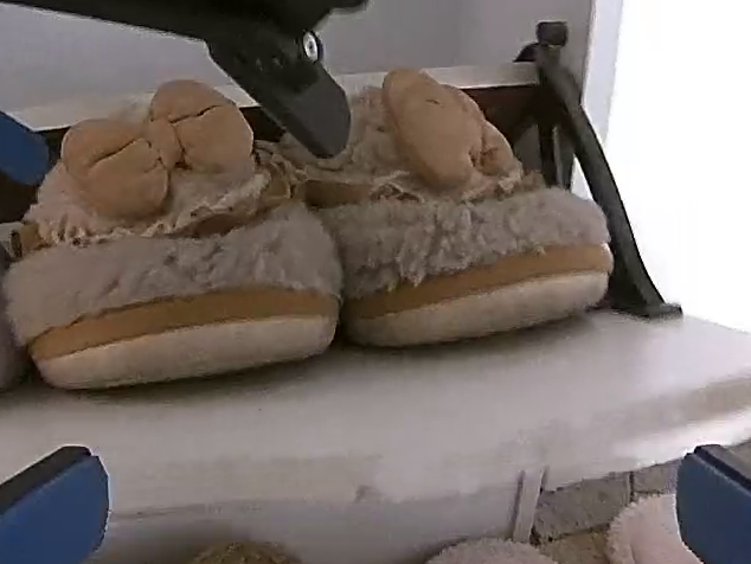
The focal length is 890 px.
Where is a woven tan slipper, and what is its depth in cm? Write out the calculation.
Pixel: (169, 249)
Endpoints: (141, 114), (190, 377)
Span in the image = √((190 - 141)² + (377 - 114)²) = 268 px
Physical span ≈ 8.5 cm
Depth = focal length · physical span / span in the image = 890 · 8.5 / 268 = 28.2 cm
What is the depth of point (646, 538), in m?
0.492
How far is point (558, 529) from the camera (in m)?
0.499
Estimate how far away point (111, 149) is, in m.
0.267
